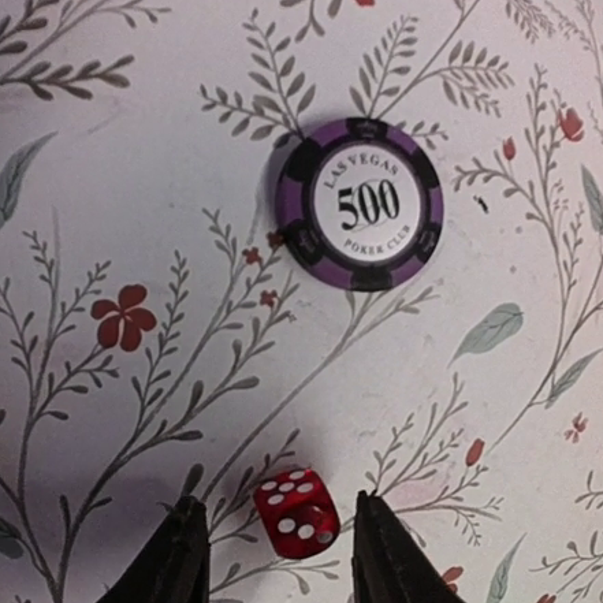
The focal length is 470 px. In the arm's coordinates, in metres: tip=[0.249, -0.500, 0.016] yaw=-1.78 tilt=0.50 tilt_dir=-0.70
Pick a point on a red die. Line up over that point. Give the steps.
Red die: pixel (294, 505)
Going straight down, the gripper lands at: (282, 516)
Error right in the picture ≈ 0.002 m
Error up in the picture ≈ 0.005 m
Picture right, in the arm's axes = (cos(yaw), sin(yaw)) = (cos(-1.78), sin(-1.78)) = (-0.208, -0.978)
Picture up, in the arm's axes = (-sin(yaw), cos(yaw)) = (0.978, -0.208)
Move = error right × picture right + error up × picture up = 0.002 × (-0.208, -0.978) + 0.005 × (0.978, -0.208) = (0.004, -0.003) m
Goal = tip + move = (0.249, -0.500) + (0.004, -0.003) = (0.253, -0.503) m
Distance to move = √(0.004² + (-0.003)²) = 0.005 m
Already lined up (within 0.02 m)? 0.005 < 0.02, so yes
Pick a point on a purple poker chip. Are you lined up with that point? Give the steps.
Purple poker chip: pixel (358, 194)
Going straight down, the gripper lands at: (282, 516)
Error right in the picture ≈ 0.018 m
Error up in the picture ≈ 0.070 m
Picture right, in the arm's axes = (cos(yaw), sin(yaw)) = (cos(-1.78), sin(-1.78)) = (-0.208, -0.978)
Picture up, in the arm's axes = (-sin(yaw), cos(yaw)) = (0.978, -0.208)
Move = error right × picture right + error up × picture up = 0.018 × (-0.208, -0.978) + 0.070 × (0.978, -0.208) = (0.065, -0.032) m
Goal = tip + move = (0.249, -0.500) + (0.065, -0.032) = (0.314, -0.532) m
Distance to move = √(0.065² + (-0.032)²) = 0.072 m
Lined up (within 0.02 m)? 0.072 ≥ 0.02, so no
